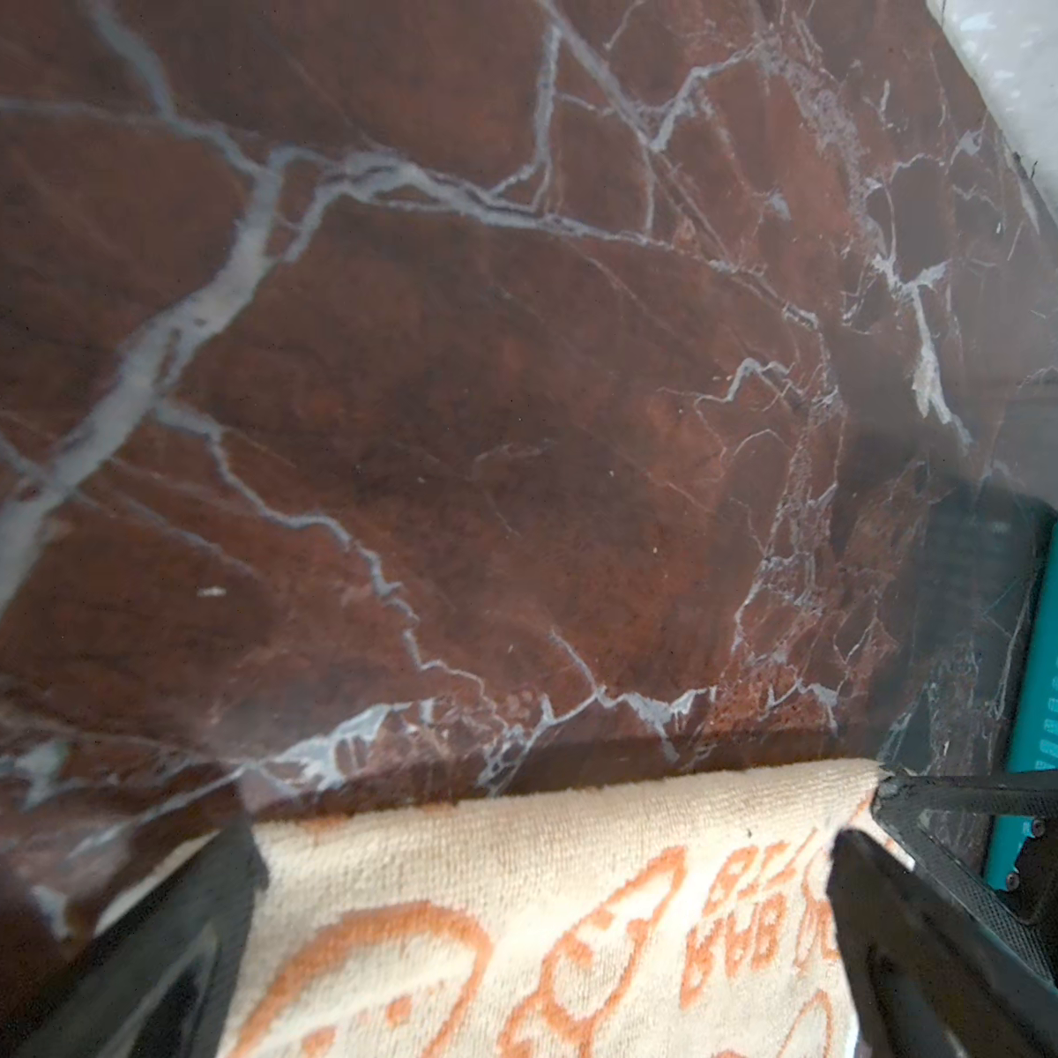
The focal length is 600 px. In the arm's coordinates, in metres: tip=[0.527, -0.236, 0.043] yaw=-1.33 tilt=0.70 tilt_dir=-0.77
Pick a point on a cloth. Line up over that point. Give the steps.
Cloth: pixel (620, 920)
Going straight down, the gripper lands at: (440, 782)
Offset right in the picture ~ 0.043 m
Offset up in the picture ~ -0.043 m
Picture right, in the arm's axes = (cos(yaw), sin(yaw)) = (cos(-1.33), sin(-1.33)) = (0.238, -0.971)
Picture up, in the arm's axes = (-sin(yaw), cos(yaw)) = (0.971, 0.238)
Move = offset right * picture right + offset up * picture up = 0.043 * (0.238, -0.971) + (-0.043) * (0.971, 0.238) = (-0.032, -0.052) m
Target = tip + move = (0.527, -0.236) + (-0.032, -0.052) = (0.495, -0.288) m
Length of the move = sqrt((-0.032)**2 + (-0.052)**2) = 0.061 m
Lined up already (within 0.02 m)? 0.061 >= 0.02, so no
